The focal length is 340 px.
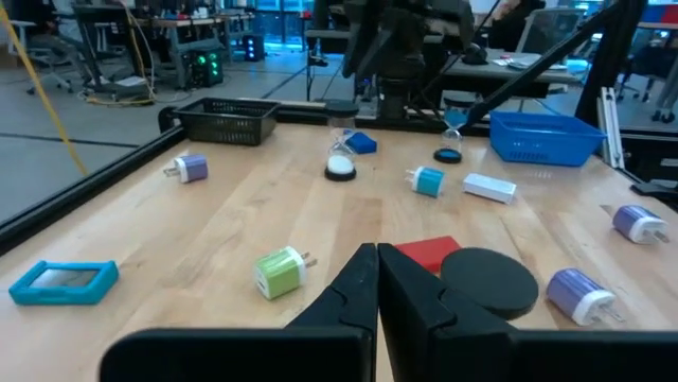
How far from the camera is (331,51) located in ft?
3.591

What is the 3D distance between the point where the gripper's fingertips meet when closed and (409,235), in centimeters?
26.7

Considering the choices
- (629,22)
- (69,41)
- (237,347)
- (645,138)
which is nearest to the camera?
(237,347)

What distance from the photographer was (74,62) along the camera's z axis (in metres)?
3.492

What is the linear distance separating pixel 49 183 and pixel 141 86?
195.2 cm

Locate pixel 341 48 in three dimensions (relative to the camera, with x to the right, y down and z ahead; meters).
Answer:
(0.000, -0.457, 1.068)

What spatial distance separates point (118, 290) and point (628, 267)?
1.536 ft

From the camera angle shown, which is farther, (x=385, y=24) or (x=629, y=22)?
(x=629, y=22)

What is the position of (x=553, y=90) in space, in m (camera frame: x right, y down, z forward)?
(0.589, -0.289, 0.946)

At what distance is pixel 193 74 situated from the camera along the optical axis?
393.9 cm

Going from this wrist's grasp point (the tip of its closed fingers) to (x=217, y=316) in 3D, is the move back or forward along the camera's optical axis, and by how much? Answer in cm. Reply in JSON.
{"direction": "forward", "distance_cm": 15.3}

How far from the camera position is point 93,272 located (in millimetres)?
281

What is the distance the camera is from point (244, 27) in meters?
4.461

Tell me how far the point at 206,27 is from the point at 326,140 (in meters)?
4.424

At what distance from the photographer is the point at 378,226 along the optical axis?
15.00 inches

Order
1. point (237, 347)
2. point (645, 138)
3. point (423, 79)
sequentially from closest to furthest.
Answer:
1. point (237, 347)
2. point (645, 138)
3. point (423, 79)

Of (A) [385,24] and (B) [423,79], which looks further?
(B) [423,79]

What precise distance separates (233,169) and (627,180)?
0.587 meters

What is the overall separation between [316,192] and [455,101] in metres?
0.255

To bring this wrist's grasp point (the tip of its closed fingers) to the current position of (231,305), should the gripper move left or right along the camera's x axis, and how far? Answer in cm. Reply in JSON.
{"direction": "left", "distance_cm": 9.8}

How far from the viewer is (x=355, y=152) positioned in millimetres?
568

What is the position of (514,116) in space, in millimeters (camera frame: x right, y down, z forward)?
(311, -142, 615)

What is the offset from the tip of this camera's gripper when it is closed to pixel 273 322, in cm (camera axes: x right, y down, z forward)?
(-6.2, 7.8, 15.1)

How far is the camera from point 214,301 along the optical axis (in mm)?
276

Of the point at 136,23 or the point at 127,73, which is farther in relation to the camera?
the point at 127,73

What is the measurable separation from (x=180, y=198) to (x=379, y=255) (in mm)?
384

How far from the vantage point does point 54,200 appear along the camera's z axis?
1.227 ft
